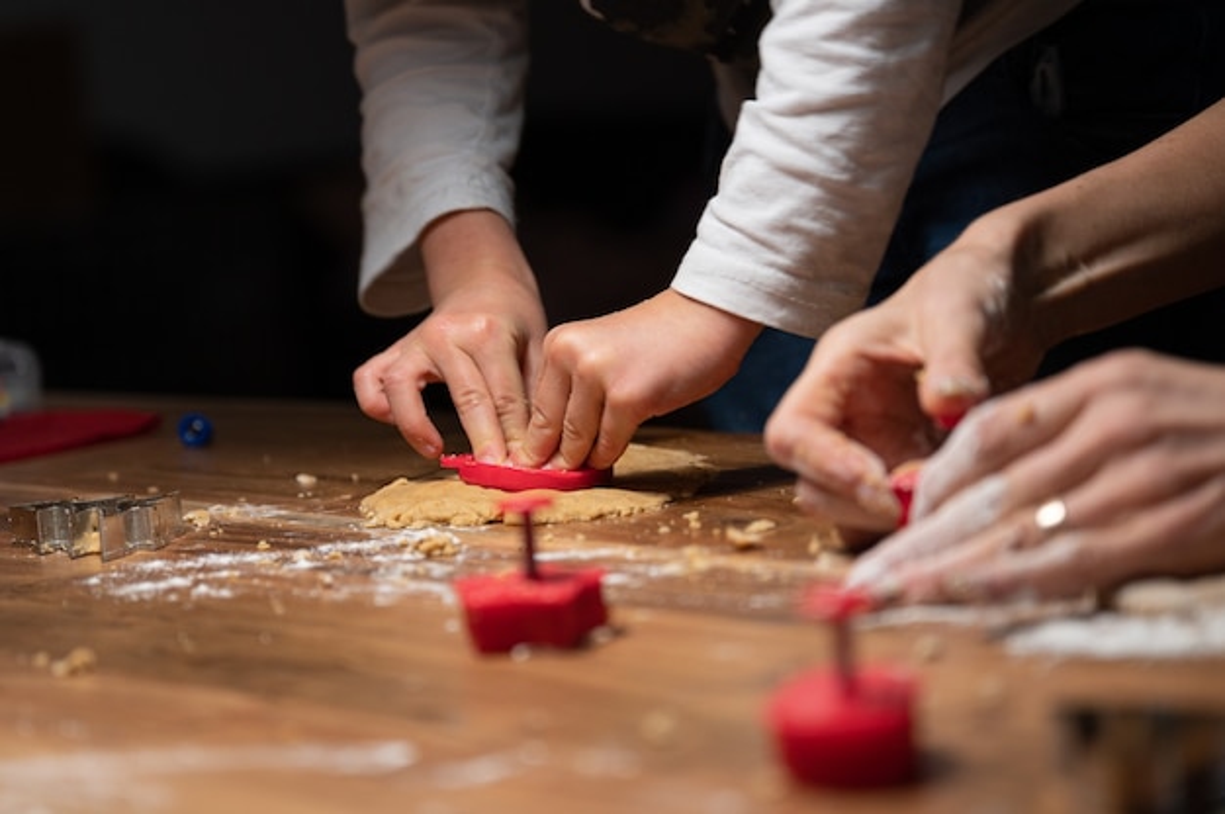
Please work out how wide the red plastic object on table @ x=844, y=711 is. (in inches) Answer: about 1.8in
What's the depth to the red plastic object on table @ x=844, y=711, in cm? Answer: about 74.0cm
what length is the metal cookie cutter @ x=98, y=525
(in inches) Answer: about 3.0in
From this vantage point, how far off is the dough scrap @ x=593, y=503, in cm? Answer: about 106.5cm
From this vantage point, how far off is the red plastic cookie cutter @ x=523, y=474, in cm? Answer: about 110.0cm
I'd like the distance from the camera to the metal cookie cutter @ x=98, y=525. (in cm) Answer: about 105.0cm
